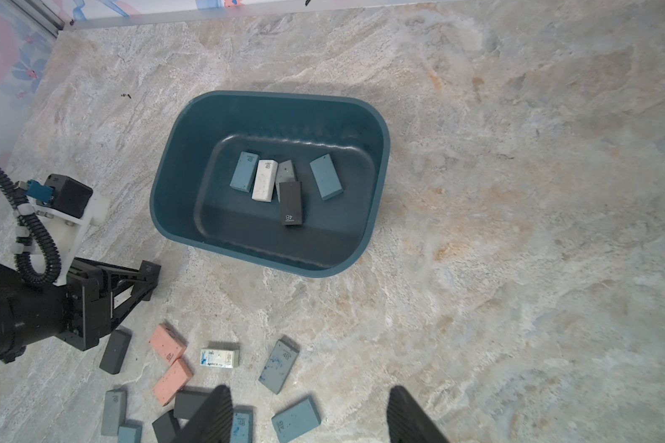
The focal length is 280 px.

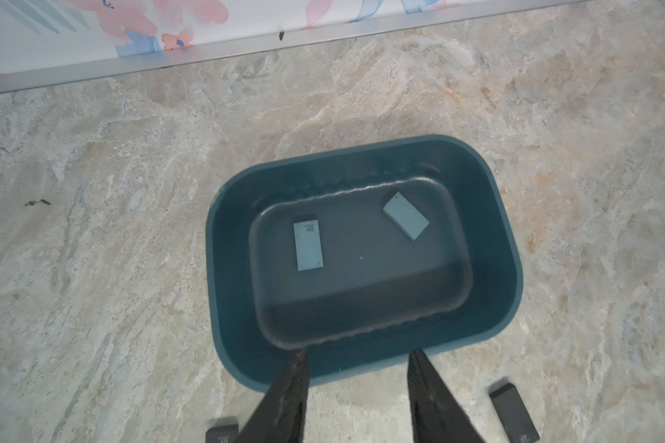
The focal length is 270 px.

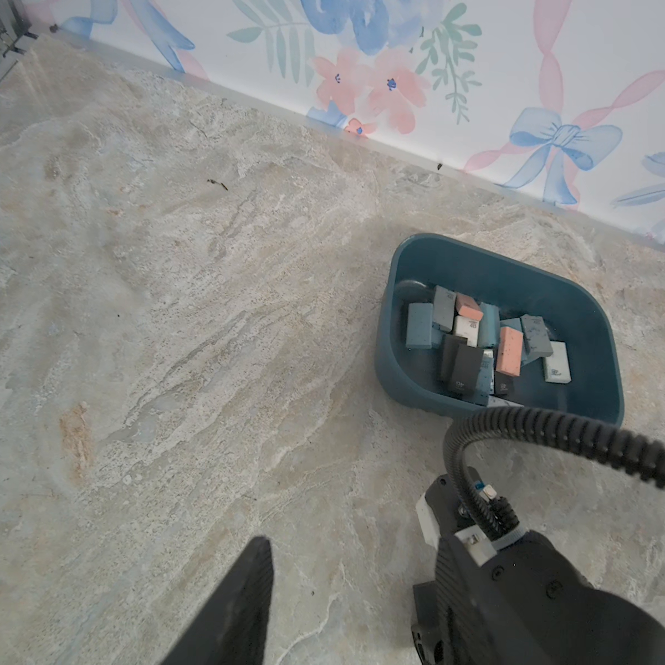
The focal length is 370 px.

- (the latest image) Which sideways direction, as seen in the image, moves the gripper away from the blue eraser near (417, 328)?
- Left
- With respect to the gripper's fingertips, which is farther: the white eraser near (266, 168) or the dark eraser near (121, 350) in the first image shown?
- The dark eraser
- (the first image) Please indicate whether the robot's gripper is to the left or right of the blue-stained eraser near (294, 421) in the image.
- Right
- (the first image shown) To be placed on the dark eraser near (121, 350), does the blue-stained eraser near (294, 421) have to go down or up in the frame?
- Up
